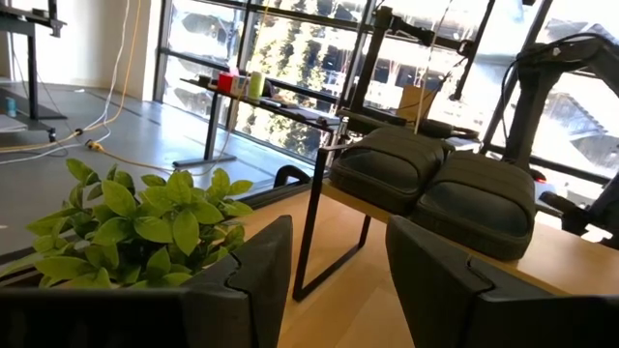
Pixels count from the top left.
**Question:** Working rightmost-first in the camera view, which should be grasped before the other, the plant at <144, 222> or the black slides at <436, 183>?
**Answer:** The black slides.

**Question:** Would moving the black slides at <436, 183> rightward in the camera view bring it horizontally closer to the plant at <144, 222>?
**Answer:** No.

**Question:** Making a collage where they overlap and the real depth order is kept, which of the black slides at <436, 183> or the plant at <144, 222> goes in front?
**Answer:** The plant.

